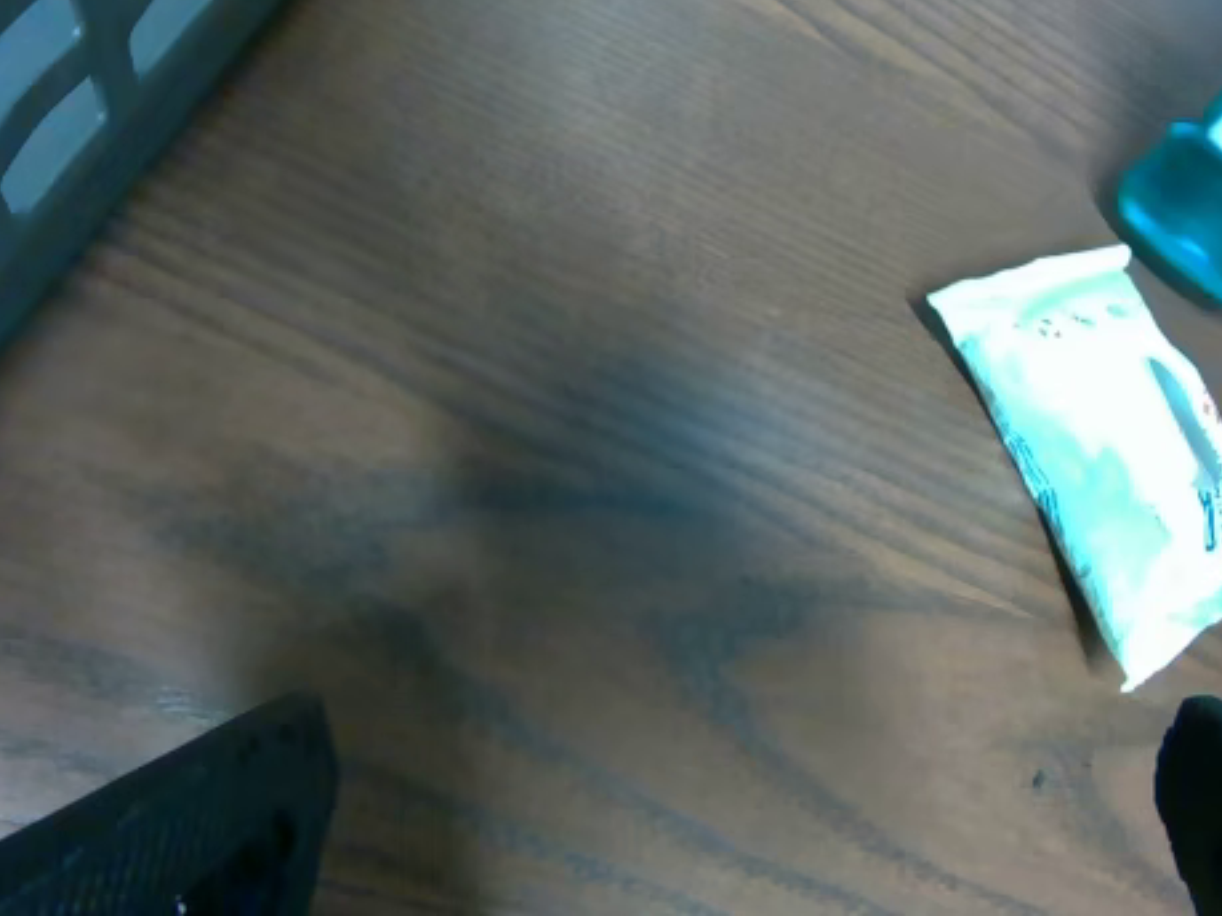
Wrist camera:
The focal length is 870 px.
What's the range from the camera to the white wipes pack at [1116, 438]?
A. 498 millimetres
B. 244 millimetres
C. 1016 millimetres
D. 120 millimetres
B

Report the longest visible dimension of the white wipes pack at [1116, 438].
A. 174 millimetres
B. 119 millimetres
B

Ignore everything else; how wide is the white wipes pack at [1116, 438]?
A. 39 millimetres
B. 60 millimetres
B

